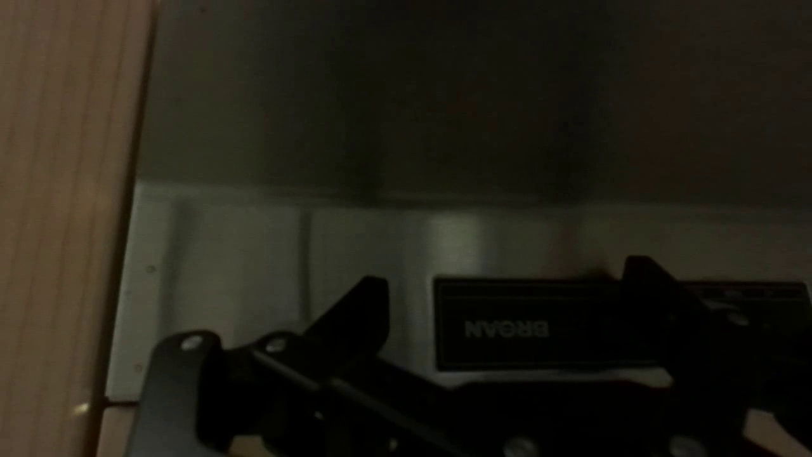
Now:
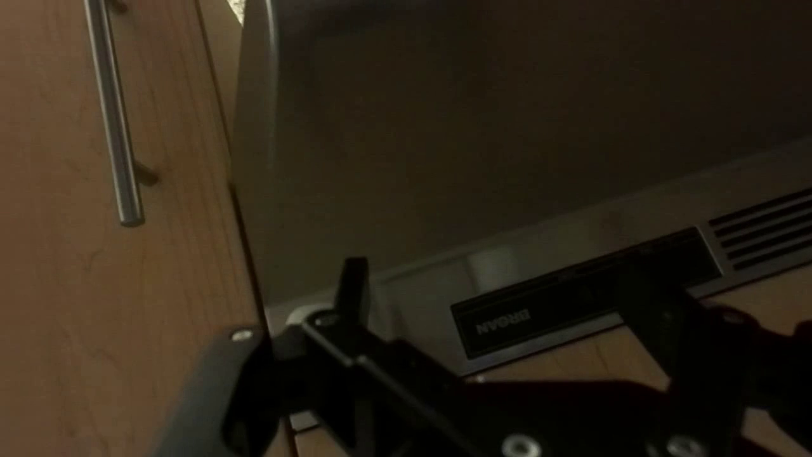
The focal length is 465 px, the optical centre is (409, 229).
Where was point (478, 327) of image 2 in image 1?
[468, 325]
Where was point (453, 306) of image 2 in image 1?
[440, 282]
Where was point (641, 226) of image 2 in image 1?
[734, 257]
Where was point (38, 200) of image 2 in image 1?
out of view
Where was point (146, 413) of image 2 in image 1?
out of view
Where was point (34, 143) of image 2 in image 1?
out of view
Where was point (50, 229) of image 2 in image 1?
out of view
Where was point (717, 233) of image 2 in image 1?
out of view
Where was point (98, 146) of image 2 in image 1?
out of view
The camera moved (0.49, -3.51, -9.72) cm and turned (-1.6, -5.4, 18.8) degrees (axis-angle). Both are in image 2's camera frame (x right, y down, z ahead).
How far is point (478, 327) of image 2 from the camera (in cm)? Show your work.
Match in image 1: (468, 325)
Lens distortion: small
Without the rotation = (468, 325) rotated by (1.6, 5.4, -18.8) degrees = (538, 282)
Disparity in x = 538 − 478 = 60 px
Pixels from centre = 538 − 409 = 129 px
Depth = (focal length × move right − pixels from centre × move ahead) / disparity = (465 × 0.49 − 129 × (-9.72)) / 60 = (227.85 − (-1253.88)) / 60 = 1481.73 / 60 = 24.7 cm
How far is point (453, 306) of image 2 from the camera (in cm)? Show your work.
Match in image 1: (440, 282)
Lens distortion: small
Without the rotation = (440, 282) rotated by (1.6, 5.4, -18.8) degrees = (497, 250)
Disparity in y = 250 − 306 = -56 px
Pixels from centre = 250 − 229 = 21 px
Depth = (focal length × move down − pixels from centre × move ahead) / disparity = (465 × (-3.51) − 21 × (-9.72)) / (-56) = (-1632.15 − (-204.12)) / (-56) = -1428.03 / (-56) = 25.5 cm
